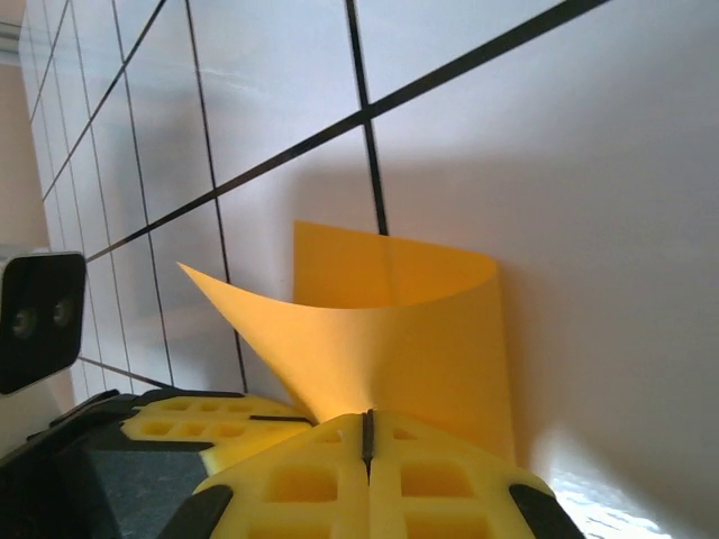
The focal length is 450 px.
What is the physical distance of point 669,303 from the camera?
0.243 ft

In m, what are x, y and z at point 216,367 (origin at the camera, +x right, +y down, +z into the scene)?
(-0.071, 0.046, 0.219)

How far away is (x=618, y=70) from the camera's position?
75mm

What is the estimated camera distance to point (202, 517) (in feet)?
0.188

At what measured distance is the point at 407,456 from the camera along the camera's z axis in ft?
0.235

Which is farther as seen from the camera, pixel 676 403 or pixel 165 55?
pixel 165 55

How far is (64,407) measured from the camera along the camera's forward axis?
581 millimetres

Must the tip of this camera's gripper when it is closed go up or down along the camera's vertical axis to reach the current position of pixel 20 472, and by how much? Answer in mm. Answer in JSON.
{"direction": "down", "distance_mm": 22}

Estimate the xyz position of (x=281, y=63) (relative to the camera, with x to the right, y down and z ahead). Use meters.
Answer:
(-0.026, -0.070, 0.147)

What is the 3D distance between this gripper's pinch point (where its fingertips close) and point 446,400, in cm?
1.8

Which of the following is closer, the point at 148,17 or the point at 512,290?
the point at 512,290

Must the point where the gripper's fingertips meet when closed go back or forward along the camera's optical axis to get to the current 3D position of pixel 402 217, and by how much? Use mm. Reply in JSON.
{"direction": "forward", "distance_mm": 23}

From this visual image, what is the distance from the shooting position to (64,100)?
0.403m

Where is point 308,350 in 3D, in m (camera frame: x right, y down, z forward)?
(-0.013, 0.019, 0.110)

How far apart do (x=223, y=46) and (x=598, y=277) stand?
0.163 m

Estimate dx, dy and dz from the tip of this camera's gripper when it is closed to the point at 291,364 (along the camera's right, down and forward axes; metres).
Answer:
(-0.020, -0.011, 0.024)

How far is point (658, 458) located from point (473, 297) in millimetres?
44

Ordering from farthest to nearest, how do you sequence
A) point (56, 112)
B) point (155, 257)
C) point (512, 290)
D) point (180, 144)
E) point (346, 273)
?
1. point (56, 112)
2. point (155, 257)
3. point (180, 144)
4. point (346, 273)
5. point (512, 290)

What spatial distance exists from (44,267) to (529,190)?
0.146 metres

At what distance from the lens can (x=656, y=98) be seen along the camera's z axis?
2.83 inches

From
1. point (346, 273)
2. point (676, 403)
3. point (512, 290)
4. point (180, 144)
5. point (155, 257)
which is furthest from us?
point (155, 257)

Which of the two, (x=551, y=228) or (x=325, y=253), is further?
(x=325, y=253)

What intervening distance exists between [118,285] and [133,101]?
0.145 meters

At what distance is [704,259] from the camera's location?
0.229 ft

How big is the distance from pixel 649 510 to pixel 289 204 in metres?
0.126

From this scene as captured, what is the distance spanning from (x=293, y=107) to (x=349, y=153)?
3.2cm

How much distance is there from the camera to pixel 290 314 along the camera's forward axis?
0.113 m
